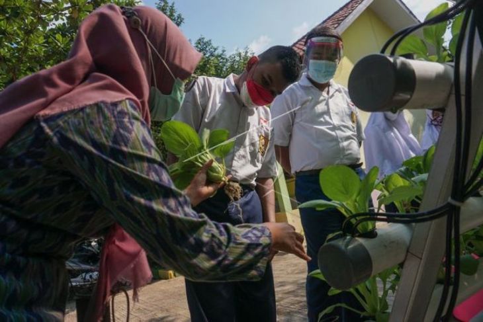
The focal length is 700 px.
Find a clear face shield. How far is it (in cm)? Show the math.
Pixel: (323, 57)
Opposite edges: (316, 82), (327, 36)
Span in the image = √((327 - 316)² + (82 - 36)²) = 47 px
Real span ≈ 19.7 cm
Distance from the camera = focal length × real span / span in the image = 700 × 19.7 / 47 = 293.4 cm
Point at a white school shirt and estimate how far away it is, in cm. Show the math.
Pixel: (237, 121)
Opposite edges: (195, 80), (273, 176)
Span in the image = √((273 - 195)² + (176 - 80)²) = 124 px
Real span ≈ 44.4 cm
Distance from the camera = focal length × real span / span in the image = 700 × 44.4 / 124 = 250.6 cm
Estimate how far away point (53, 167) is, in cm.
164.3
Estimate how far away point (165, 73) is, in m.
1.91
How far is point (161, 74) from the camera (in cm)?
190.8
